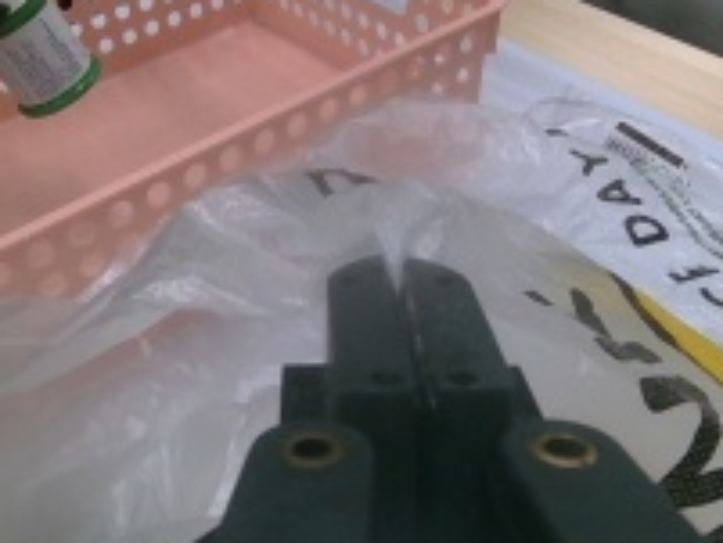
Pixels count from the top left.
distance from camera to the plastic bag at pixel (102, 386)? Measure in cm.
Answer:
23.1cm or so.
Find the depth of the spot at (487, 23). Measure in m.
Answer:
Depth: 0.333m.
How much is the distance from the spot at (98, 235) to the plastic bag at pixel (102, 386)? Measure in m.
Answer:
About 0.057m.
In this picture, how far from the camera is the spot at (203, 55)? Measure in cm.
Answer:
About 47.0cm.
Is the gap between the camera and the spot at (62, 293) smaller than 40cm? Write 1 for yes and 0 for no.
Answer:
1
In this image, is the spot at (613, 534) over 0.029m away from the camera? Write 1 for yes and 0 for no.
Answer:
1
